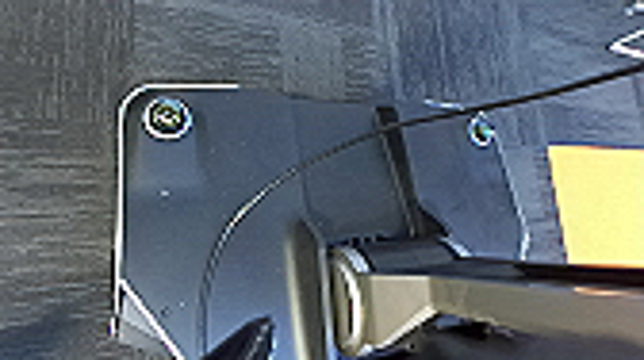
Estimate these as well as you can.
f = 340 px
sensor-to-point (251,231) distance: 428 mm
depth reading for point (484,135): 634 mm
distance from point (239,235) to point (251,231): 15 mm
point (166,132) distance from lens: 419 mm
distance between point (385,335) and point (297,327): 115 mm
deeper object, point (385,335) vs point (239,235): point (239,235)
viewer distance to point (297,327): 410 mm
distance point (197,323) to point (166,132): 228 mm
